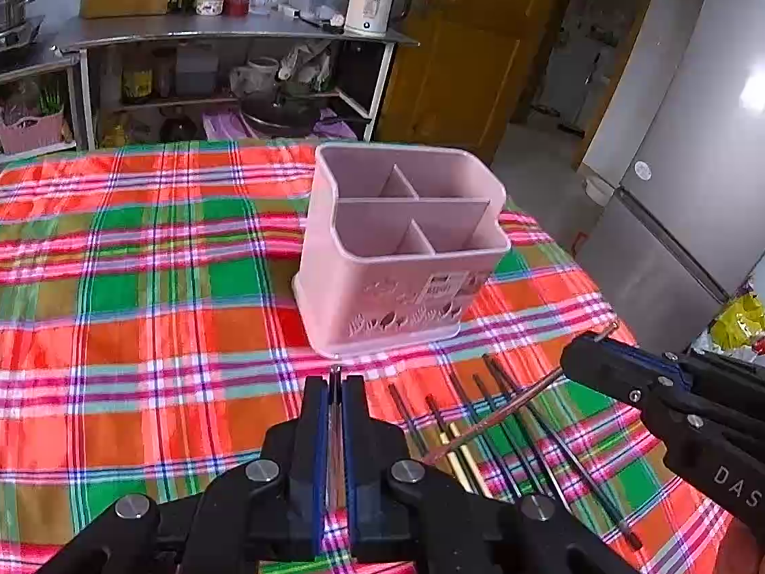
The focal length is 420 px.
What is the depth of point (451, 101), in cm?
174.5
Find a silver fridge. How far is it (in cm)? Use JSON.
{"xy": [676, 262], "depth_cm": 88.5}
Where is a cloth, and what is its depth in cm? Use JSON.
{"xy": [112, 342], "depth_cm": 30.1}
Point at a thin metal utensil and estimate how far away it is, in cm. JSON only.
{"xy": [608, 505], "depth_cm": 26.7}
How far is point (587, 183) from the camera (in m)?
2.515
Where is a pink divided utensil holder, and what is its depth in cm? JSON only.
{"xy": [404, 240], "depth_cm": 33.0}
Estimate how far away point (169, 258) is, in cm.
37.2
